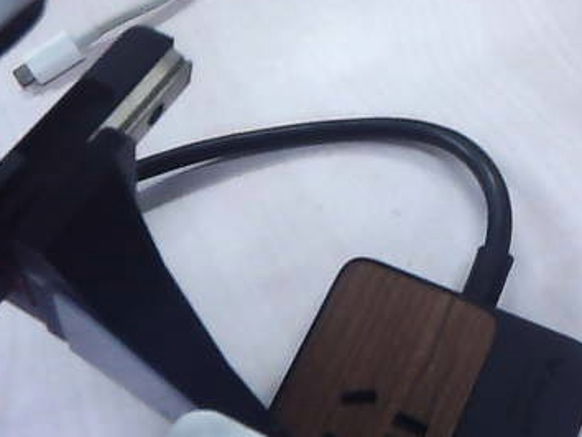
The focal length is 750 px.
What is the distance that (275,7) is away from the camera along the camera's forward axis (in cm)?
25.9

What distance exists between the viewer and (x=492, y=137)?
222 mm

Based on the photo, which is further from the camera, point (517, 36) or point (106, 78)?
point (517, 36)

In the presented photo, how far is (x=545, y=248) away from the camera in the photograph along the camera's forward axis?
0.21 meters

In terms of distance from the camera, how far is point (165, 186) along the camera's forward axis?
0.805 ft

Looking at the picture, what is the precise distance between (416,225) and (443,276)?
0.057ft

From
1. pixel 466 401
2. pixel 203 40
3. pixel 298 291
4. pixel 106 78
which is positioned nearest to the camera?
pixel 106 78

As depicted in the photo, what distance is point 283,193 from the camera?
0.767ft

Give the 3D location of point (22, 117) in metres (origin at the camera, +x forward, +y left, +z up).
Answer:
(0.270, 0.094, 0.035)

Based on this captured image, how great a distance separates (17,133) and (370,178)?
5.01 inches

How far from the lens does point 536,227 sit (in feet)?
0.69

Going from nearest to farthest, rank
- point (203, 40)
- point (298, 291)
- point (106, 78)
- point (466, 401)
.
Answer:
point (106, 78) → point (466, 401) → point (298, 291) → point (203, 40)

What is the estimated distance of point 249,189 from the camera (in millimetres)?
237

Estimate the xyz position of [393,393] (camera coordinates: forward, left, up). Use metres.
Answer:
(0.173, -0.024, -0.041)

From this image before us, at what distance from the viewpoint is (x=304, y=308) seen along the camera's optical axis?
0.718ft

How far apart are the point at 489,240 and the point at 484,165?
0.93 inches

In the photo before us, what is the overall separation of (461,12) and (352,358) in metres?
0.12

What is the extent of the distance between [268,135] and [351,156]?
0.03 meters

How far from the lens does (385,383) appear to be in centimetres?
17.4

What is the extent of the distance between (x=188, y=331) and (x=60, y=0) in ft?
0.65

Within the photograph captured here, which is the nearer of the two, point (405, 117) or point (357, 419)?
point (357, 419)

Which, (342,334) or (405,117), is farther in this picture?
(405,117)

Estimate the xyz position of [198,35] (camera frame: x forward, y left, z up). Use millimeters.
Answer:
(263, 32, 63)
